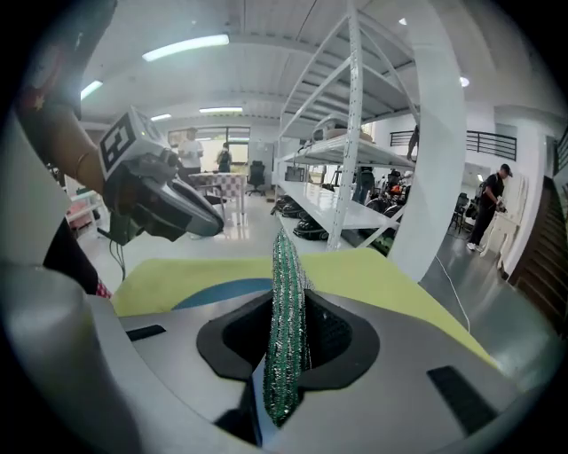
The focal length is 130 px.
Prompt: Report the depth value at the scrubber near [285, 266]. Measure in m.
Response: 0.102

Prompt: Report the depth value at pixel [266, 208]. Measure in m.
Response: 2.878

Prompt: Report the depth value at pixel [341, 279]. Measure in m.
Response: 0.253

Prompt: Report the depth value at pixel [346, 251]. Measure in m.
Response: 0.349

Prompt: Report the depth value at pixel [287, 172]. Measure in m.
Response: 4.821

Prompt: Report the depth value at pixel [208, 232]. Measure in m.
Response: 0.141

